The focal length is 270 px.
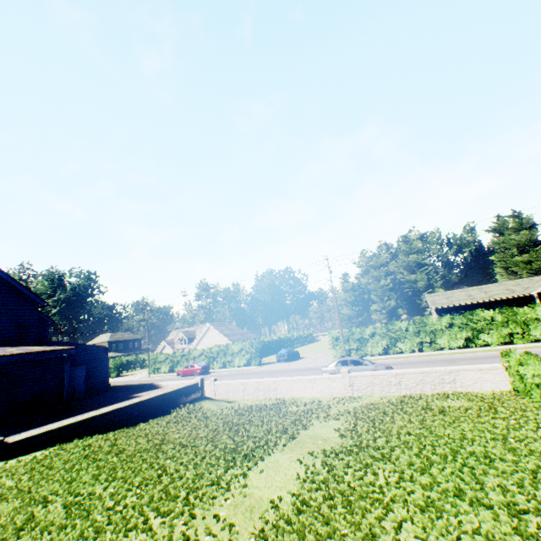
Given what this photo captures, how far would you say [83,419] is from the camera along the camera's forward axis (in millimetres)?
11438

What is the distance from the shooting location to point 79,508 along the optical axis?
528 cm

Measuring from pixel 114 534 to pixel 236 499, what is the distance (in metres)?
1.98

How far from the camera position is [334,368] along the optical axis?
19250 mm

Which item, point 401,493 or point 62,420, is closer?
point 401,493

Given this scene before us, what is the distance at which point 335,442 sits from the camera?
7684mm

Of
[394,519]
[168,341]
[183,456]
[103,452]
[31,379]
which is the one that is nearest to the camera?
[394,519]

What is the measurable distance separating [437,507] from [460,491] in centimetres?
73

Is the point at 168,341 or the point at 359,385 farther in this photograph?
the point at 168,341

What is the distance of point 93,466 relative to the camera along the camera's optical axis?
7363 millimetres

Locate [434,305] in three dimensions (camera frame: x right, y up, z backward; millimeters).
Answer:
(24085, -5139, -39625)

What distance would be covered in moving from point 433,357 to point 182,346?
4708 cm

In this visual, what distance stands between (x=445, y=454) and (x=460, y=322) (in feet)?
83.3

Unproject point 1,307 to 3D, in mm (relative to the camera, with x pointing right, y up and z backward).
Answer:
(-17449, -2383, -17531)

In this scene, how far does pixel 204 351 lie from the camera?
40.5 metres

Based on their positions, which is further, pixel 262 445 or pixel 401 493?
pixel 262 445

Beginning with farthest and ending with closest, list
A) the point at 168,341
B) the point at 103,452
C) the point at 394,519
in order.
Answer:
1. the point at 168,341
2. the point at 103,452
3. the point at 394,519

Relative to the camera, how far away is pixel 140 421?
1362 cm

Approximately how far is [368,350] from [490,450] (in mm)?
25522

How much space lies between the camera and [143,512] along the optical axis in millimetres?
4785

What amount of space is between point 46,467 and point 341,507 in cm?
845

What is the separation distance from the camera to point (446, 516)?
400 cm

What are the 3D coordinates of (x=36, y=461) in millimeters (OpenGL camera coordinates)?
(-7189, -5863, -8320)
